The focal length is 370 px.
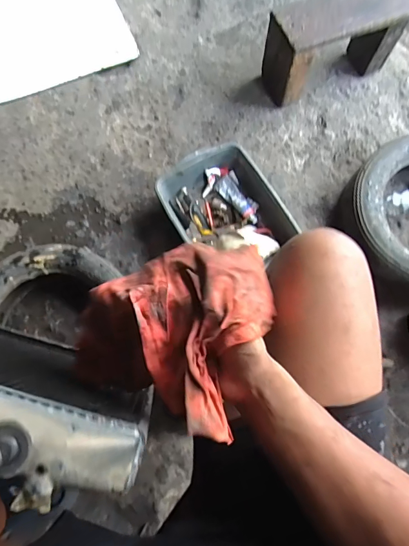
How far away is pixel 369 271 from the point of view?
1.536 feet

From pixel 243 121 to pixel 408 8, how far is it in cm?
42.3

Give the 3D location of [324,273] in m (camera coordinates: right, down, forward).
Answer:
(0.135, 0.002, 0.433)

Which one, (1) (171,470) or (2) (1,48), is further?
(2) (1,48)

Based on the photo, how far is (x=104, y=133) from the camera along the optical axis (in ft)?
3.290

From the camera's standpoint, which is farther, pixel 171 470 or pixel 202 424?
pixel 171 470

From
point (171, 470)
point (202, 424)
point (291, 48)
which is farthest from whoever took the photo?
point (291, 48)

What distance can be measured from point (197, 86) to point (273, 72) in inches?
8.13

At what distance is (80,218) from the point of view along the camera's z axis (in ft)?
3.050

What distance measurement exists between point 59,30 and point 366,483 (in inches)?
52.48

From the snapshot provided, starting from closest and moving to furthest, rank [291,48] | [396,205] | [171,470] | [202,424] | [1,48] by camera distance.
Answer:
[202,424], [171,470], [291,48], [396,205], [1,48]

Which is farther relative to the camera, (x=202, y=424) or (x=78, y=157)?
(x=78, y=157)

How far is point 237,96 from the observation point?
1.043 meters

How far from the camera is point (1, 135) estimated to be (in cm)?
99.0

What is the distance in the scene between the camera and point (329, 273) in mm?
432

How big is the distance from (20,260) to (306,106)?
2.717 ft

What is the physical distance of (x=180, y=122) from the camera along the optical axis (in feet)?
3.332

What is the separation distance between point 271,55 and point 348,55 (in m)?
0.253

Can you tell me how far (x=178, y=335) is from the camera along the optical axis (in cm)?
38.2

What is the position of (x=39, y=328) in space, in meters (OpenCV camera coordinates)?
(-0.385, 0.131, 0.853)

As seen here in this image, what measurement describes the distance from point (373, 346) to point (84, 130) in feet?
2.955

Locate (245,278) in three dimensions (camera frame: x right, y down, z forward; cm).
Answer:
(4.1, 0.6, 38.1)

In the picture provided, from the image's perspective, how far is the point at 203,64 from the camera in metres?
1.078
